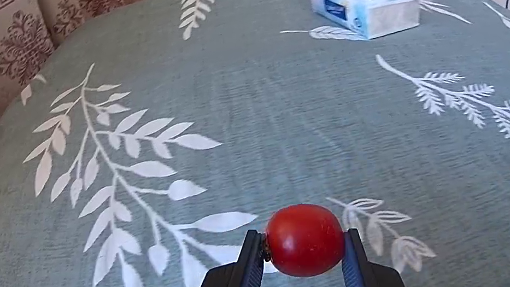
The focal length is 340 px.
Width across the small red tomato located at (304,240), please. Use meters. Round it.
0.03 meters
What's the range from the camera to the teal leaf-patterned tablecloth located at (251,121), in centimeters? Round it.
28 centimeters
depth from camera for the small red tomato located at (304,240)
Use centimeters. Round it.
11 centimeters
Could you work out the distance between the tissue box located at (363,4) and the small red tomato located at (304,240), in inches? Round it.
13 inches
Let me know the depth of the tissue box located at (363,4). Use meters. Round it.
0.35 meters
